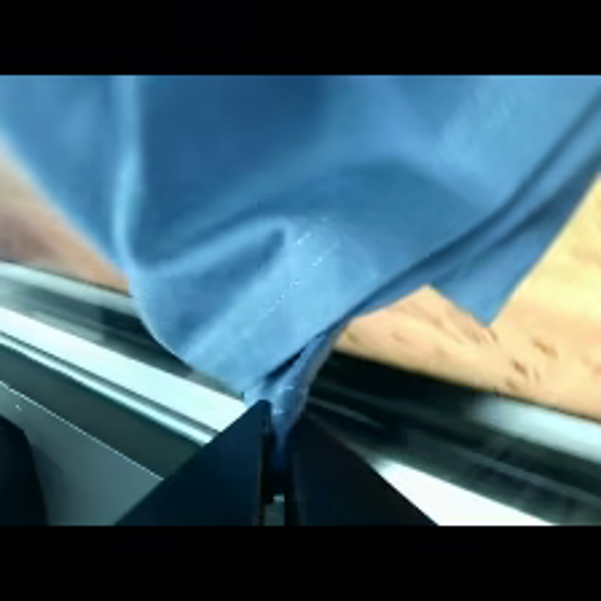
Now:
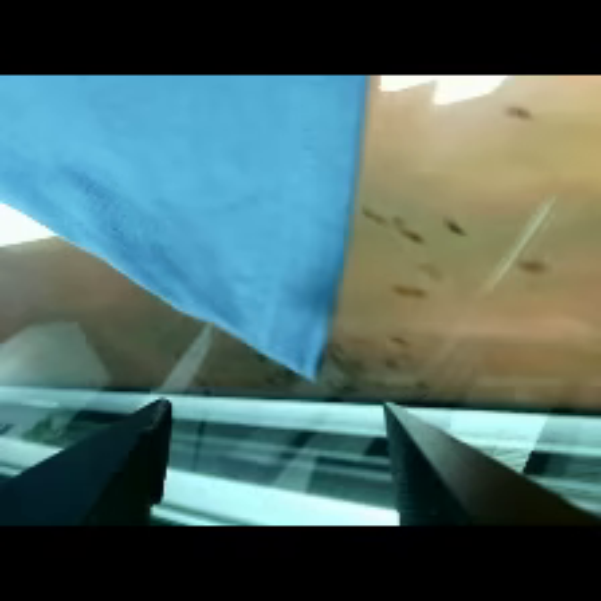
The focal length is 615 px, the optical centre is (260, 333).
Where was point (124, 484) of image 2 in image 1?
on the gripper
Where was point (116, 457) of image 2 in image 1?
on the gripper
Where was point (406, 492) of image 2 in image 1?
on the gripper
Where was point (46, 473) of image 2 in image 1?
on the gripper
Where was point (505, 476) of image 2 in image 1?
on the gripper
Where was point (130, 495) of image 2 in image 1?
on the gripper
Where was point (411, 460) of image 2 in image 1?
on the gripper
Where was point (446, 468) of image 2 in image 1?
on the gripper
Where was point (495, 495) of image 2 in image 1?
on the gripper
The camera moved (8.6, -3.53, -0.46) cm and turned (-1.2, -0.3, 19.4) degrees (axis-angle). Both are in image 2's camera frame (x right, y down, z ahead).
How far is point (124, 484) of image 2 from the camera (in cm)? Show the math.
In image 1: it moves with the camera, so can't triangulate
Depth by eye ≈ 15.7 cm
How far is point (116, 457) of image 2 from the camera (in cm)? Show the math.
In image 1: it moves with the camera, so can't triangulate
Depth by eye ≈ 15.2 cm
